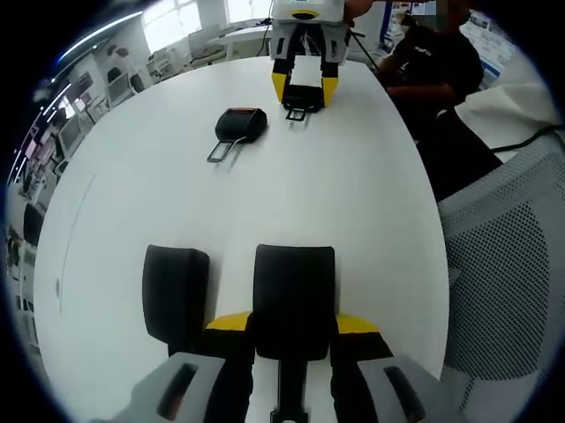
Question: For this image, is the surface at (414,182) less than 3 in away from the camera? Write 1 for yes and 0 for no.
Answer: 0

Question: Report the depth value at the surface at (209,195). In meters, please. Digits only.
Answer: 0.165

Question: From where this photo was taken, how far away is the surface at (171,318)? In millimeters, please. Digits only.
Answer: 98

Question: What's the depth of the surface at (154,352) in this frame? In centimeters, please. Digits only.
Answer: 10.4

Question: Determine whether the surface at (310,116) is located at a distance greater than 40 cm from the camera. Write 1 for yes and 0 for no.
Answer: 0

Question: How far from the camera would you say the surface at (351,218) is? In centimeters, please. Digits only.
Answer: 15.5

